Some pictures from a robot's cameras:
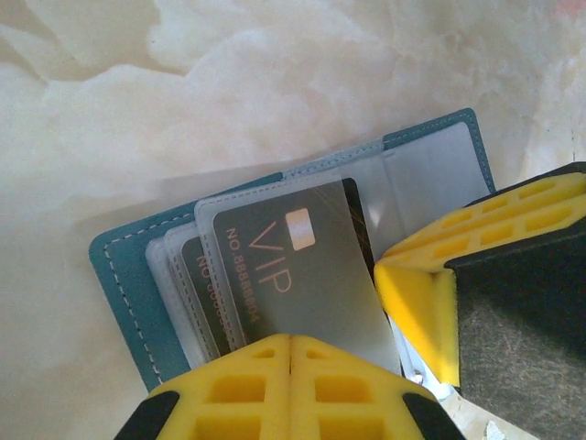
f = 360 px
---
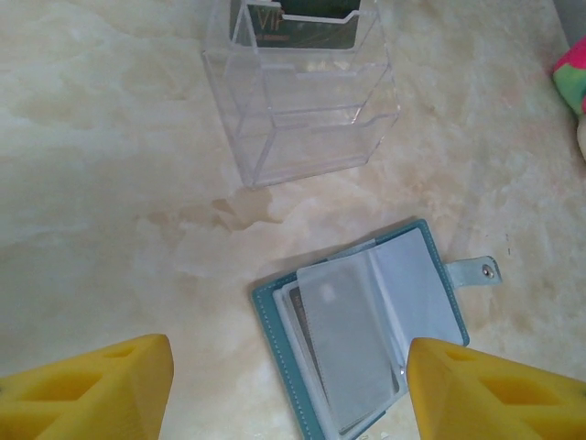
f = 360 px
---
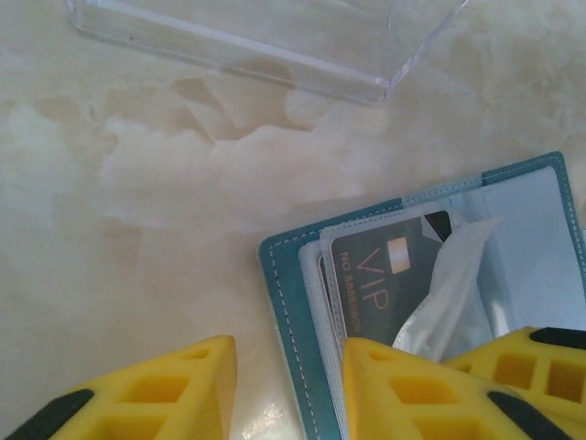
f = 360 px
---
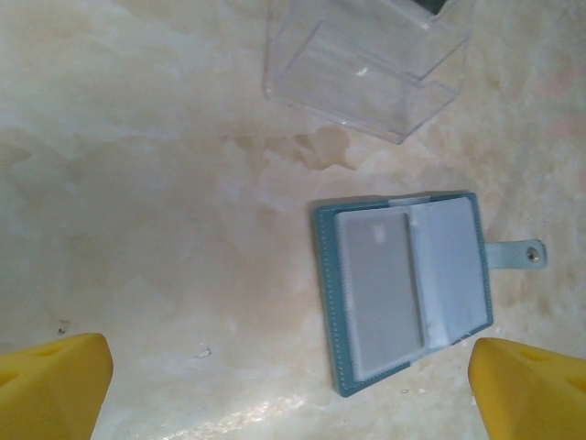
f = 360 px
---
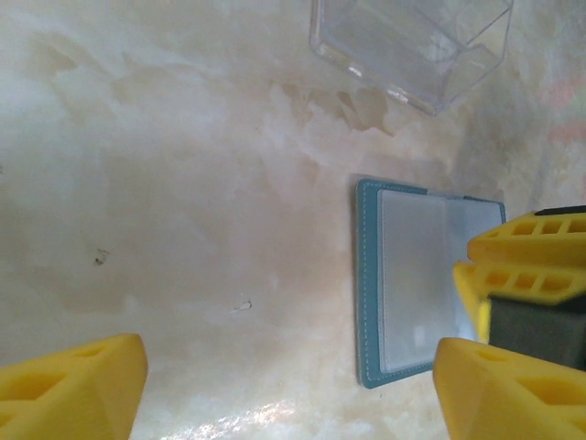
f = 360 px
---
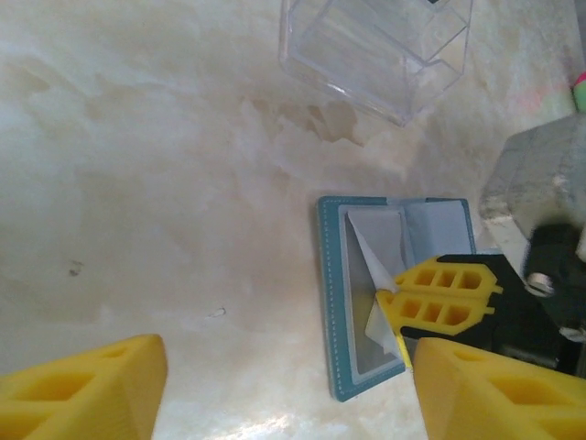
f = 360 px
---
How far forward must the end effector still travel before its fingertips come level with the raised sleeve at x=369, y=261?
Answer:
9.9cm
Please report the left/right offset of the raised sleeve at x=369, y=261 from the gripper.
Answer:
4.4cm to the right
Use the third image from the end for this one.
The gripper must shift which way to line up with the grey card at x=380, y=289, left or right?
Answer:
right
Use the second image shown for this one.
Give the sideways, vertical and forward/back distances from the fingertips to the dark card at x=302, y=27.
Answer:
0.7cm to the right, then 8.3cm up, then 17.2cm forward
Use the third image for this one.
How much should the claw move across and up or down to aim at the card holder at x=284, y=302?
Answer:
0.2cm to the left, then 0.2cm up
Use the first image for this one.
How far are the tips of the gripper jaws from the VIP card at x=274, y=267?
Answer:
2.3cm
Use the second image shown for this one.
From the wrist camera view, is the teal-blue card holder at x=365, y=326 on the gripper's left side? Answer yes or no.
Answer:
no
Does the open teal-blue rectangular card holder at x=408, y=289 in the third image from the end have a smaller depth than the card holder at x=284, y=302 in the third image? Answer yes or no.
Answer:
no
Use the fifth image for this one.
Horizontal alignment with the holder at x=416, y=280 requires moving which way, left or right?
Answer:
right
